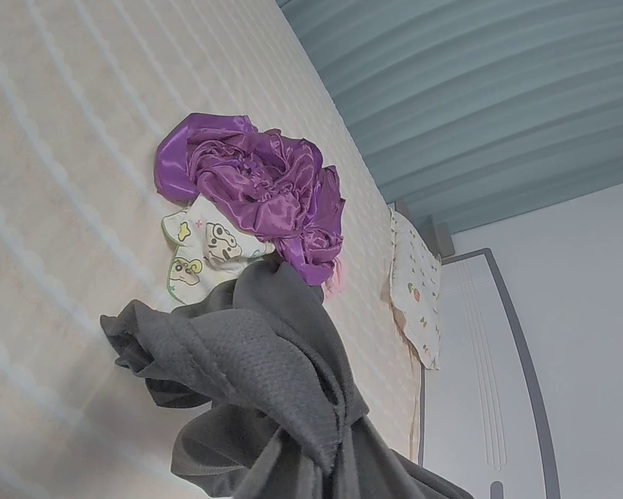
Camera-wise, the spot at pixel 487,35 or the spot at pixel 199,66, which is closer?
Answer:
the spot at pixel 199,66
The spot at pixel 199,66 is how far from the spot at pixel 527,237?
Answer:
approx. 170.2 cm
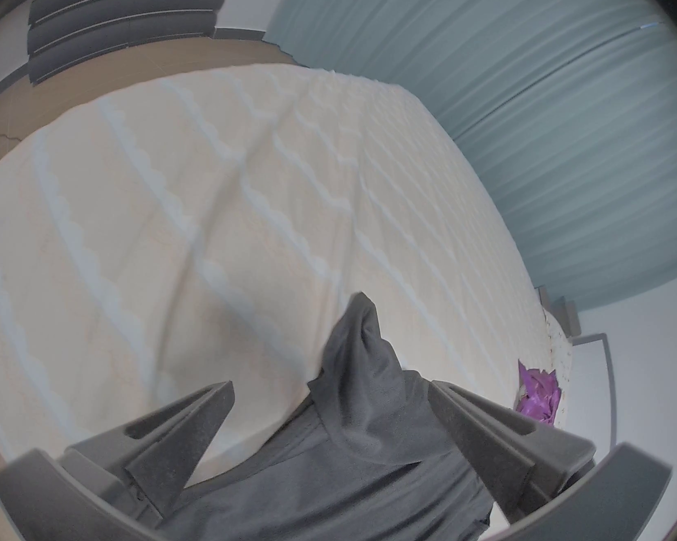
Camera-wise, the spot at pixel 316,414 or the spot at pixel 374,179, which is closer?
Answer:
the spot at pixel 316,414
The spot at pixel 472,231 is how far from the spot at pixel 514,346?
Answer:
approx. 34.6 cm
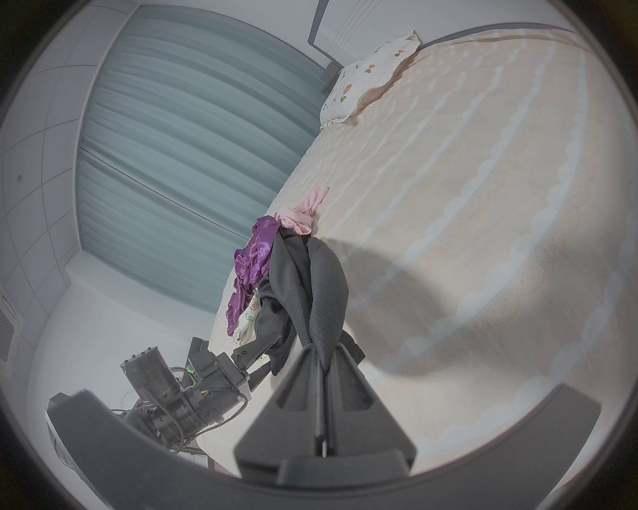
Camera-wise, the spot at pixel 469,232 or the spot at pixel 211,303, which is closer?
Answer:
the spot at pixel 469,232
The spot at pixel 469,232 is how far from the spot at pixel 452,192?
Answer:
approx. 5.4 cm
